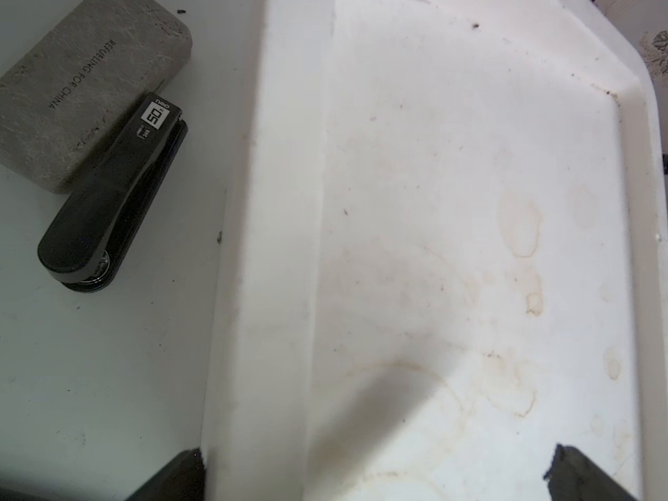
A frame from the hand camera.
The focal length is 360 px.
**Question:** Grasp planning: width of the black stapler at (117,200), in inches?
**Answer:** approximately 2.1in

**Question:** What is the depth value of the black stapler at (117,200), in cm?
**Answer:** approximately 24.5cm

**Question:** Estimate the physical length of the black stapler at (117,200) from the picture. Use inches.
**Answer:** approximately 5.8in

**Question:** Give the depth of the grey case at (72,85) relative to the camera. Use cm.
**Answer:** approximately 25.8cm

